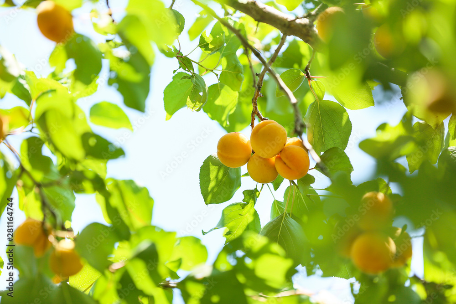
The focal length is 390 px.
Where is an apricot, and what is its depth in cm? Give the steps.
Pixel: (373, 252)
Edge pixels: (351, 258), (395, 245)
Size in the image = √((395 − 351)² + (258 − 245)²) = 46 px
Physical size ≈ 3.8 cm
Distance = focal length × physical size / size in the image = 390 × 3.8 / 46 = 32.2 cm
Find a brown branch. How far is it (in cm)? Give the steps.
Pixel: (260, 84)
Edge pixels: (250, 126), (284, 34)
Size in the image = √((284 − 250)² + (126 − 34)²) = 98 px
Physical size ≈ 12.3 cm
Distance = focal length × physical size / size in the image = 390 × 12.3 / 98 = 48.9 cm
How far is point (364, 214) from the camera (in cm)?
31.1
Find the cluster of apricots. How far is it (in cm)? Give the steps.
Pixel: (265, 153)
Edge pixels: (217, 145), (308, 160)
Size in the image = √((308 − 217)² + (160 − 145)²) = 92 px
Physical size ≈ 11.3 cm
Distance = focal length × physical size / size in the image = 390 × 11.3 / 92 = 47.9 cm
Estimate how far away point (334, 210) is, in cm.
31.9
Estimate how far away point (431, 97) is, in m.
0.277
